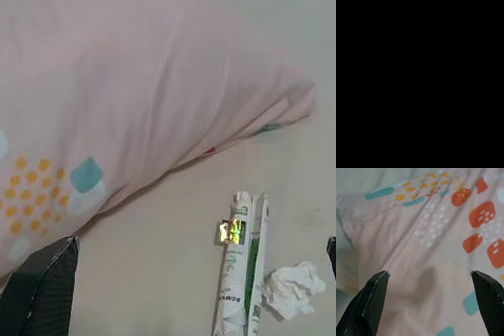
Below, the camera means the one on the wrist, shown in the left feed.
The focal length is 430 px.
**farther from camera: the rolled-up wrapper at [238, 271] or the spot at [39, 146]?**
the rolled-up wrapper at [238, 271]

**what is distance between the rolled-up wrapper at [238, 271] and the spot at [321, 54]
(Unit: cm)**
27cm

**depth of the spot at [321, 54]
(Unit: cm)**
47cm

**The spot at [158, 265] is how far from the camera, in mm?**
350mm

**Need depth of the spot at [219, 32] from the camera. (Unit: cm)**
33cm

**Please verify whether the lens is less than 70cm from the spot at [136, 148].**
yes

